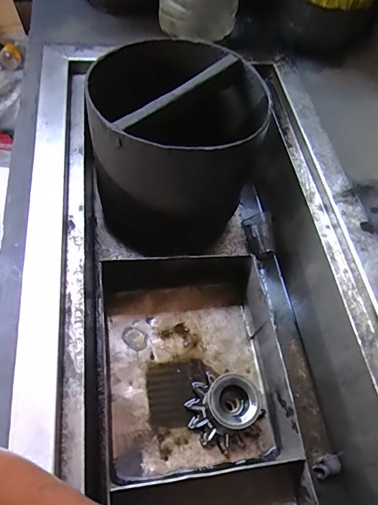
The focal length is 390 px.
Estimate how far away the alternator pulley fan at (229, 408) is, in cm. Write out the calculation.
Endpoints: (226, 372), (226, 456)
Actual size ≈ 13.3 cm
Size in pixels = 456 − 372 = 84 px
Depth = focal length × actual size ÷ size in pixels = 390 × 13.3 ÷ 84 = 61.8 cm
